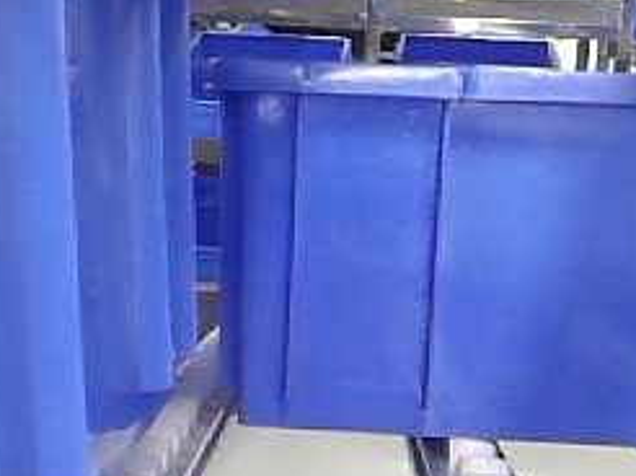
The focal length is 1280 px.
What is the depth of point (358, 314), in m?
0.607
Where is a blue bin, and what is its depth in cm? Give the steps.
Position in the image: (567, 257)
Endpoints: (584, 440), (603, 76)
Apparent span = √((603 - 584)² + (440 - 76)²) = 364 px
Physical span ≈ 17.0 cm
Depth = focal length × physical span / apparent span = 1280 × 17.0 / 364 = 59.8 cm
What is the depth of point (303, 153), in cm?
59.1
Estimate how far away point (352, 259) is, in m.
0.600
